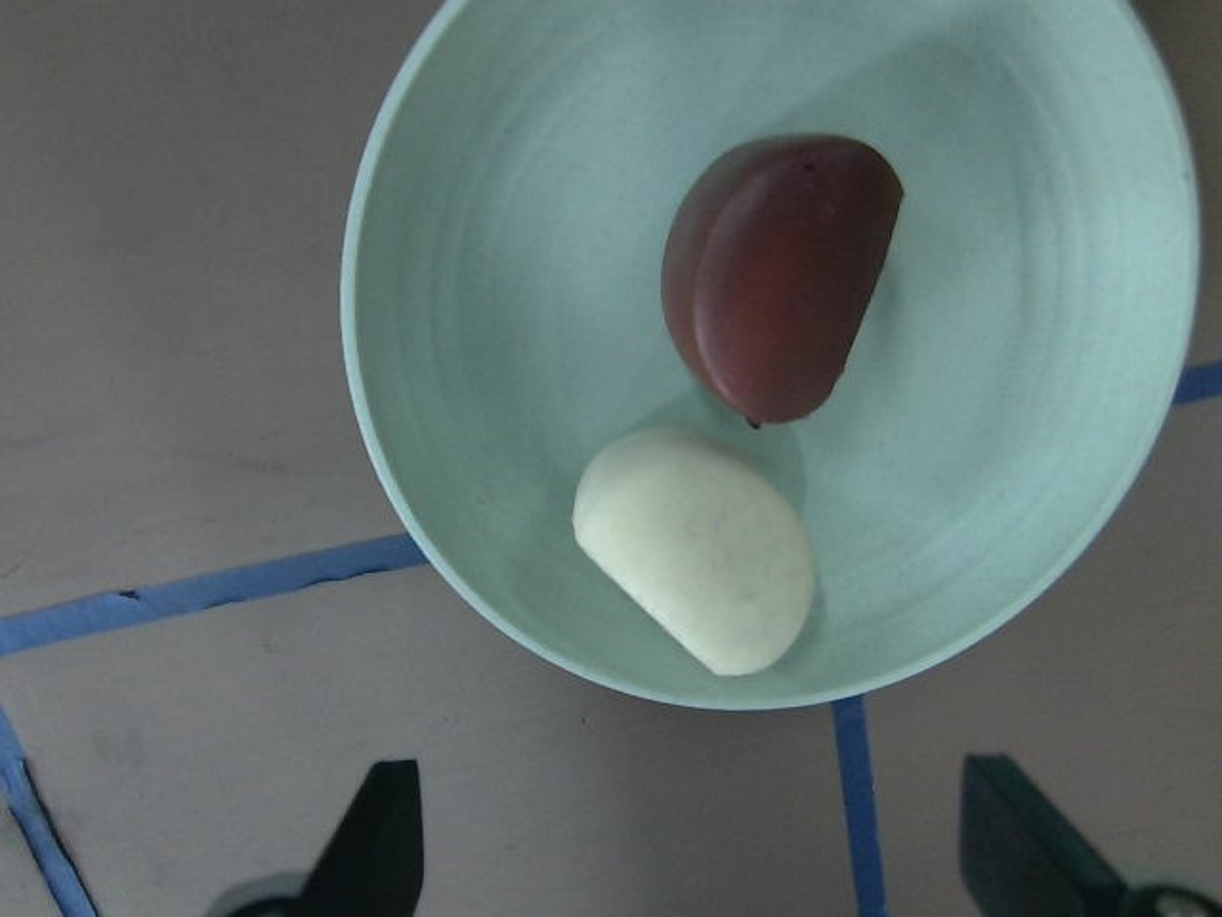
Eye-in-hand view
What is the length of the cream-white bun at x=697, y=547 at its widest or tallest, whichever is longer?
A. 11 cm B. 6 cm
B. 6 cm

Which is the more distant of the dark reddish-brown bun at x=774, y=274 and the pale green plate at x=499, y=287?
A. the dark reddish-brown bun B. the pale green plate
B. the pale green plate

Looking at the picture, what's the actual width of the dark reddish-brown bun at x=774, y=274?
A. 5 cm B. 8 cm C. 14 cm D. 3 cm
A. 5 cm

Not the pixel distance, the real one: how far is the pale green plate at x=499, y=287 from the cream-white bun at x=697, y=547?
A. 8 cm B. 11 cm
A. 8 cm

Report the depth value at the cream-white bun at x=697, y=547.
A. 40 cm B. 20 cm
B. 20 cm

From this photo, how wide is the cream-white bun at x=697, y=547?
A. 18 cm B. 4 cm C. 9 cm
B. 4 cm

